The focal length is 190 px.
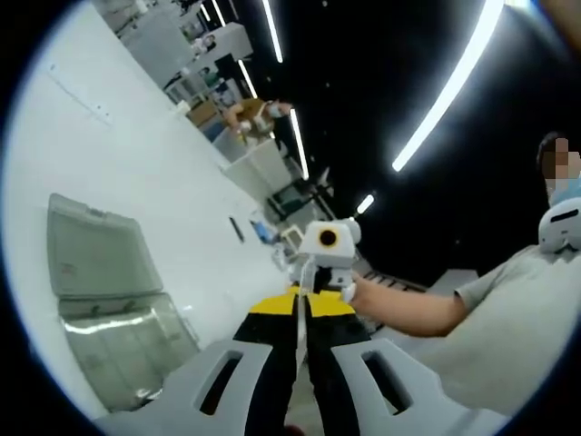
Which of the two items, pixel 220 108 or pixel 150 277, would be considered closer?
pixel 150 277

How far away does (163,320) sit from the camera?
0.178 m

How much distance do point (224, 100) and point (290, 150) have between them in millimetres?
2287

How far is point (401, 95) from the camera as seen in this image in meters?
2.036

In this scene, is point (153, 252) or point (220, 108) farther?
point (220, 108)

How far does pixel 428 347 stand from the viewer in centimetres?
126.9

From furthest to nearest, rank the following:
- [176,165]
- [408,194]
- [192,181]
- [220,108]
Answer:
[220,108]
[408,194]
[192,181]
[176,165]

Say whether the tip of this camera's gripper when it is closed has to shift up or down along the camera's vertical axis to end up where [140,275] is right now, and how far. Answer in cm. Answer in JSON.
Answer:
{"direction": "down", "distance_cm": 3.5}

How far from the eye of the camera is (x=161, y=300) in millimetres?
180

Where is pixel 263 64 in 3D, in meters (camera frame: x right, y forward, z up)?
(-0.886, 3.782, 3.711)

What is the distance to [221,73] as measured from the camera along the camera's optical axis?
2.802 meters

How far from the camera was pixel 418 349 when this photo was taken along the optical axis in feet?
4.447

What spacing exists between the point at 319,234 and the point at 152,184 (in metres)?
0.382

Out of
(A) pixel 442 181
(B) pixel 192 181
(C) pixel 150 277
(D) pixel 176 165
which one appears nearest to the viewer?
(C) pixel 150 277

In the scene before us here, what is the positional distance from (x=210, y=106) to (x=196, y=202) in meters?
3.866

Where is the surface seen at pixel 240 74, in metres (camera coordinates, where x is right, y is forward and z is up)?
(-1.397, 3.595, 3.259)

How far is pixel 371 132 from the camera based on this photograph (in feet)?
10.073

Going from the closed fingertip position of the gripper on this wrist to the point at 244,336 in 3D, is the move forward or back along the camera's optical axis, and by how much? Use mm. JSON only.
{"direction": "back", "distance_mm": 61}

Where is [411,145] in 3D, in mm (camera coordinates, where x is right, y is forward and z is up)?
(1300, 1859, 751)

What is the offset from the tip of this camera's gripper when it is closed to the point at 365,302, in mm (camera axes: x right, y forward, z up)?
(122, 179, -114)

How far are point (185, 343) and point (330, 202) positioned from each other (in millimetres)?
5221

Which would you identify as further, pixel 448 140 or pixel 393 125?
pixel 393 125

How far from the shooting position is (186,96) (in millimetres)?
2097

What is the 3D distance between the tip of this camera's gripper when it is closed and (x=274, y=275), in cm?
77.4

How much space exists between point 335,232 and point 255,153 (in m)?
1.004

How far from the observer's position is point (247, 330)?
0.222 feet

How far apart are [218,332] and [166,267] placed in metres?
0.151
